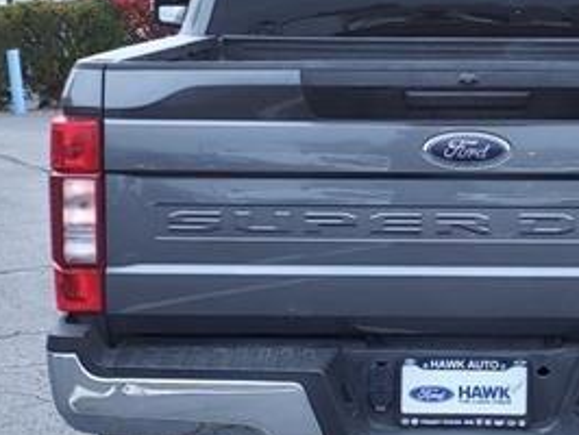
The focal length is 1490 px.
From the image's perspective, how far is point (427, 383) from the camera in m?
3.79

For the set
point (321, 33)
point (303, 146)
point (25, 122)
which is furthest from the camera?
point (25, 122)

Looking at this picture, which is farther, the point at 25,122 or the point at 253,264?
the point at 25,122

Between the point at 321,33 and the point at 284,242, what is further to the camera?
the point at 321,33

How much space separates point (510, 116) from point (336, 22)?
6.58 feet

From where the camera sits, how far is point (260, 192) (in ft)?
12.2

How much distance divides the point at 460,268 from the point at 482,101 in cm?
42

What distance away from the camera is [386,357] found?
380 centimetres

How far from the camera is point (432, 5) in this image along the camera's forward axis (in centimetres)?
570

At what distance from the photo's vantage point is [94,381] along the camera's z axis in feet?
12.6

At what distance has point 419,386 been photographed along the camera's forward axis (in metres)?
3.80

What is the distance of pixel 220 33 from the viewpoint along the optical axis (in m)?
5.58

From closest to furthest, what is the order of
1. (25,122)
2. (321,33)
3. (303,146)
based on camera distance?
(303,146)
(321,33)
(25,122)

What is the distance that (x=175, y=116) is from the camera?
3742mm

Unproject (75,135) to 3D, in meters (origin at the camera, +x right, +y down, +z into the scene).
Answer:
(-0.53, -0.20, 3.75)

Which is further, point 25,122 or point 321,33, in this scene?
point 25,122

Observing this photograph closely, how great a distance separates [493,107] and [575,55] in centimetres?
178

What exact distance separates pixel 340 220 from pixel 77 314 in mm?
728

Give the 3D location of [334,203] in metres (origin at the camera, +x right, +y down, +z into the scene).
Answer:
(0.11, -0.04, 3.71)

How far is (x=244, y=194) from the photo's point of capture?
3733mm

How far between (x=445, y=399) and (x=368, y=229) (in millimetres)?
483

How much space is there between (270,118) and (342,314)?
1.72 ft

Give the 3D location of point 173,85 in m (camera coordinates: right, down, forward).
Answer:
(-0.29, -0.33, 3.74)
